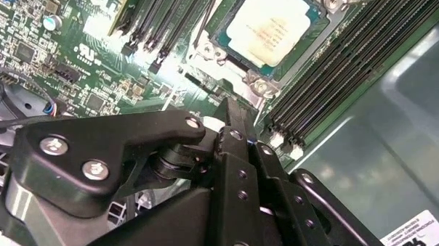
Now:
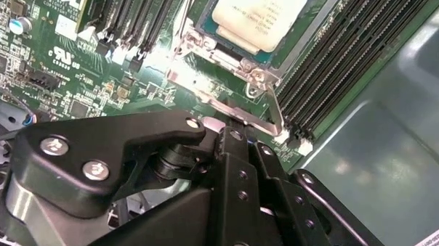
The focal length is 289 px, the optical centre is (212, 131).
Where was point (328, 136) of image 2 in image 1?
[317, 144]
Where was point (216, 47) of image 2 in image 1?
[227, 58]
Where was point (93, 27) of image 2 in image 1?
[121, 31]
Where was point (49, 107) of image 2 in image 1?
[67, 98]
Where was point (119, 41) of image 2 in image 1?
[142, 45]
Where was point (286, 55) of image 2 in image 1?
[287, 70]
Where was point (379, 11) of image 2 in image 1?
[369, 40]
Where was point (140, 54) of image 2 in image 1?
[159, 58]
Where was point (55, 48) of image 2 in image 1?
[81, 45]
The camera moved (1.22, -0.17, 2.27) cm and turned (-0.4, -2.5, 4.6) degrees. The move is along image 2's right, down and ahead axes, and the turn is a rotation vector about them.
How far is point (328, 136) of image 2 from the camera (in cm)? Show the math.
Same point in image 1: (317, 144)
Lens distortion: small
Corrected for the turn = (317, 144) rotated by (0.4, 2.5, -4.6) degrees = (332, 133)
Disparity in x = 332 - 328 = 4 px, too small to triangulate
Estimated depth ≈ 20.7 cm
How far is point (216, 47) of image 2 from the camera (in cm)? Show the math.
Same point in image 1: (227, 58)
Lens distortion: small
Corrected for the turn = (227, 58) rotated by (0.4, 2.5, -4.6) degrees = (234, 54)
Disparity in x = 234 - 216 = 18 px
Pixels from centre = 234 - 212 = 22 px
Depth = (focal length · move right - pixels from centre · move ahead) / disparity = (289 · 1.22 - 22 · 2.27) / 18 = (352.58 - 49.94) / 18 = 302.64 / 18 = 16.8 cm
